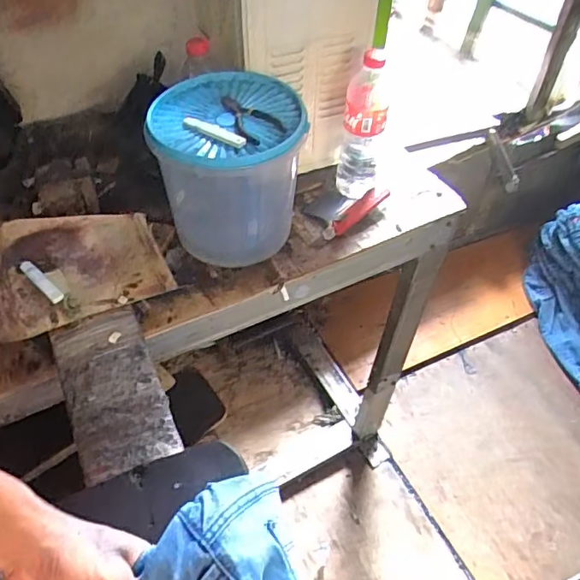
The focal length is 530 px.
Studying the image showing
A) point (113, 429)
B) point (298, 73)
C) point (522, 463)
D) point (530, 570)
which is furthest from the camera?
point (522, 463)

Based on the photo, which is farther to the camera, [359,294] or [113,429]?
[359,294]

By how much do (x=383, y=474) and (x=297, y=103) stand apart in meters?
1.067

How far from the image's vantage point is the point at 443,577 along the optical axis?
4.206 ft

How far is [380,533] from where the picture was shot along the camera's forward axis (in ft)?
4.337

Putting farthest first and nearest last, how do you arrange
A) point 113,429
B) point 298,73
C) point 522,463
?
point 522,463 > point 298,73 > point 113,429

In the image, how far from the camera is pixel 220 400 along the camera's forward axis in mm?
1465

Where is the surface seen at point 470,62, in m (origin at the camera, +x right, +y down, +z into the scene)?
(0.681, -0.858, 1.984)

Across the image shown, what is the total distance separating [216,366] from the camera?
1.506 metres

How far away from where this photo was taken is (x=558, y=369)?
5.578ft

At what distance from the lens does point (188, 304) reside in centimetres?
69.3

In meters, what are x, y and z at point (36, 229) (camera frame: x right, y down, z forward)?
(-0.330, -0.078, 0.685)

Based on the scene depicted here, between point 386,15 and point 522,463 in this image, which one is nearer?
point 386,15

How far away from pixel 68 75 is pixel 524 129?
151.6cm

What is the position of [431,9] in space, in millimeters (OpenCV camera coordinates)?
(545, -1078, 2029)

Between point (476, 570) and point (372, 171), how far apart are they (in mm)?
1042

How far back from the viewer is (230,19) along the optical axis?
0.672 m

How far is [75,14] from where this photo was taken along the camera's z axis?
0.835 m

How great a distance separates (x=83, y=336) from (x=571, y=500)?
54.48 inches

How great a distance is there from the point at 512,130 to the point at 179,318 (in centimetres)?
156.6

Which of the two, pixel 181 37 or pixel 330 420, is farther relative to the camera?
pixel 330 420

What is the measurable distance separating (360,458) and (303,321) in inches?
16.70

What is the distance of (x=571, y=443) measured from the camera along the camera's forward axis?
1.524 meters
